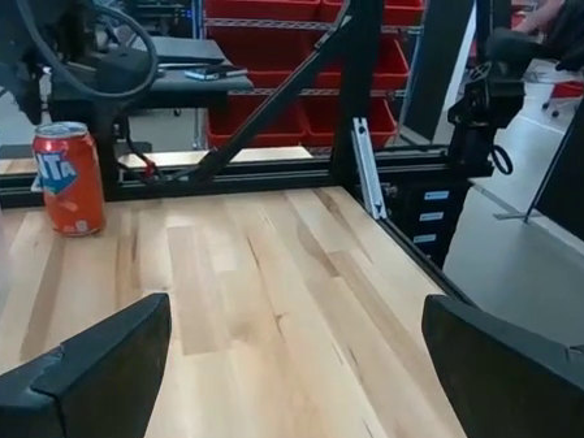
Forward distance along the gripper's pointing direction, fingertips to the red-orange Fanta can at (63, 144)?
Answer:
356 mm
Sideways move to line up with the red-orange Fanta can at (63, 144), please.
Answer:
left 222 mm
